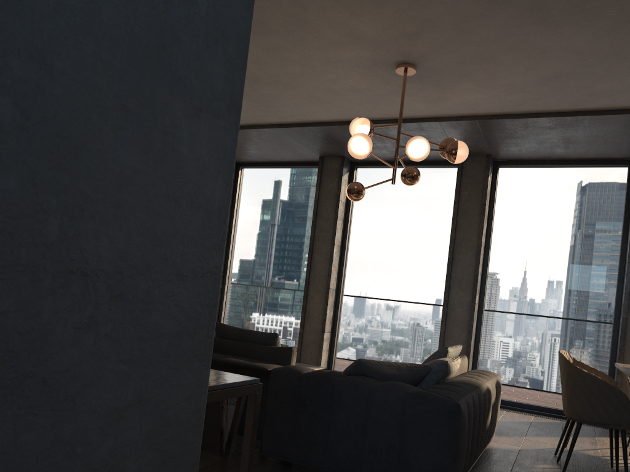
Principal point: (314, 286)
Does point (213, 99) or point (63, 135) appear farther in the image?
point (213, 99)

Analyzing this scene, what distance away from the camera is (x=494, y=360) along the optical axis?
6622mm

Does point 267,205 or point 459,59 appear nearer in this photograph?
point 459,59

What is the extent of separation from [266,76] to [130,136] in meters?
4.84

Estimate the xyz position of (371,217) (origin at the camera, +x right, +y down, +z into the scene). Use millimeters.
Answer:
(779, -939, 7440)

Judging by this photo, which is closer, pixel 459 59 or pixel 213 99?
pixel 213 99

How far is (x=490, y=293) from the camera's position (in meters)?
6.70

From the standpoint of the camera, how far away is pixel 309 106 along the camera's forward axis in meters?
5.76

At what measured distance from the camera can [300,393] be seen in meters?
3.12

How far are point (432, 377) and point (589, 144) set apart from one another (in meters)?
3.91

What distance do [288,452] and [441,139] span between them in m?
4.34

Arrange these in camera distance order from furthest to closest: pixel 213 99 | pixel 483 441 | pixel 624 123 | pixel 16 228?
pixel 624 123 > pixel 483 441 > pixel 213 99 > pixel 16 228

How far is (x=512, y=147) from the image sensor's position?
6.19m

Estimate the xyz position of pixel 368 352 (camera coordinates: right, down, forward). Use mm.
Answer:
(716, 899, 7312)

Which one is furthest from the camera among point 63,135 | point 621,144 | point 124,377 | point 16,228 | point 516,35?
point 621,144

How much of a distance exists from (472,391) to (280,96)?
3708 mm

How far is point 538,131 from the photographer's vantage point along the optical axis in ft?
18.3

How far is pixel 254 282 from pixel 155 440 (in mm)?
7471

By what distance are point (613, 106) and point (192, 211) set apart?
17.3ft

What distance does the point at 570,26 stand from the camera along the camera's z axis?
3.69 metres

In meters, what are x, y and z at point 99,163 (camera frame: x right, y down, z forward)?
(-0.24, -0.13, 0.59)

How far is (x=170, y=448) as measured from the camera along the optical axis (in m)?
0.75

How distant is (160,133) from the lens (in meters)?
0.67
